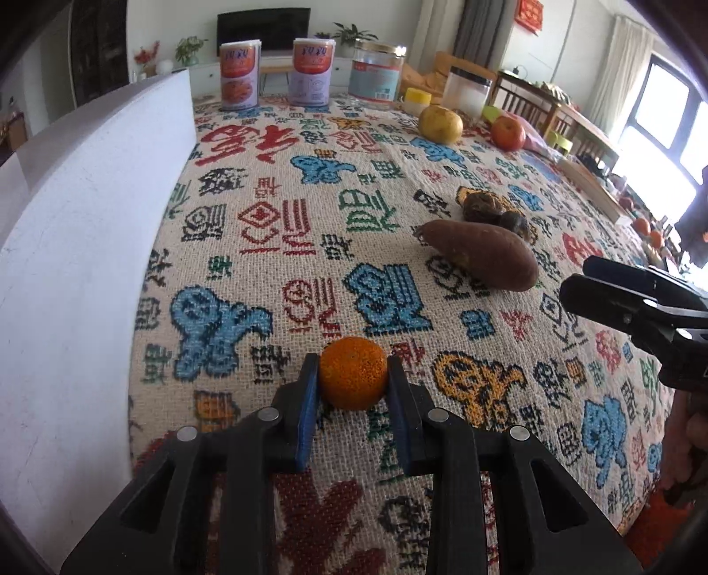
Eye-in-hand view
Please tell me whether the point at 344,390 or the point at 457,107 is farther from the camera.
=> point at 457,107
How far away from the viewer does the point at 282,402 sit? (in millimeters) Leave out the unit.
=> 83
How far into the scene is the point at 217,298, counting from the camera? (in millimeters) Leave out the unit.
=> 141
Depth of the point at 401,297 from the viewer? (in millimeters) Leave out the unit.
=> 160
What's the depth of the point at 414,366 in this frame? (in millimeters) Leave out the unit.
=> 134
